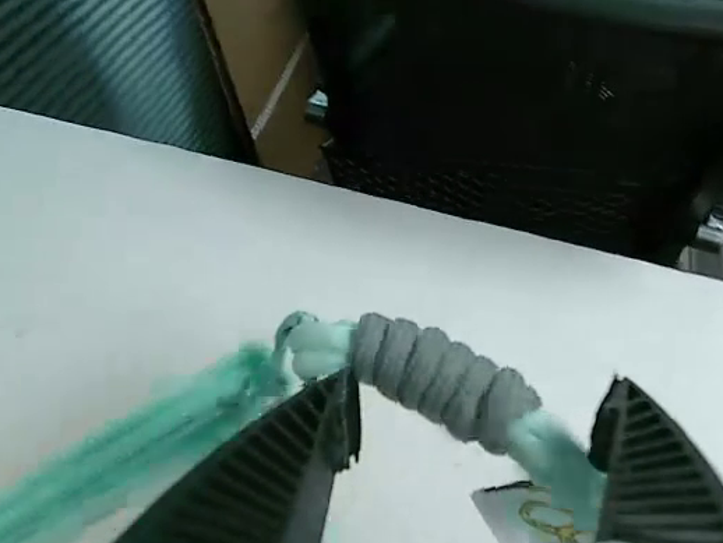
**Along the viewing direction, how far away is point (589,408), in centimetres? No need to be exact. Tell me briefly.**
The z-distance from the camera to point (589,408) is 41 cm.

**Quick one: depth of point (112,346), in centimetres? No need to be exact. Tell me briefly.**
Measured from the camera, point (112,346) is 46 cm away.

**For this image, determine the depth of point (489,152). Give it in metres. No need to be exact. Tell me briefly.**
Point (489,152) has a depth from the camera of 0.61 m.

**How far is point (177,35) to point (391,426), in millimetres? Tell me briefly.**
distance from point (177,35) to point (391,426) is roughly 916 mm

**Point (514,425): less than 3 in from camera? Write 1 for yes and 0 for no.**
0

